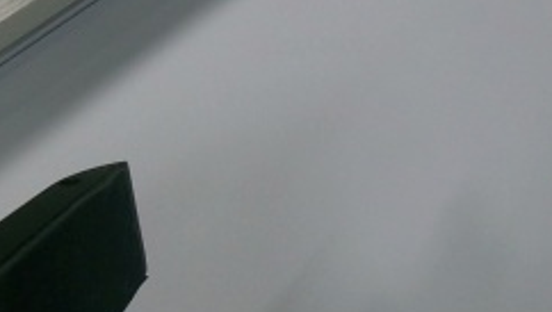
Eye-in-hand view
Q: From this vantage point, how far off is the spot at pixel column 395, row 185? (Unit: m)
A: Somewhere near 0.152 metres.
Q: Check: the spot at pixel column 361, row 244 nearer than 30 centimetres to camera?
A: Yep.
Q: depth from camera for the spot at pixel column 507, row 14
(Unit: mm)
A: The depth is 189 millimetres.
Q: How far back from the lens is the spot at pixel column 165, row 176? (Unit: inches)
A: 6.6 inches from the camera.
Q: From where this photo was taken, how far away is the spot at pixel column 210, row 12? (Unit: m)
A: Somewhere near 0.213 metres.
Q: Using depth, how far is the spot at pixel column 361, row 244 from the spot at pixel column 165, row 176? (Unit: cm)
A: I'd say 6.9 centimetres.
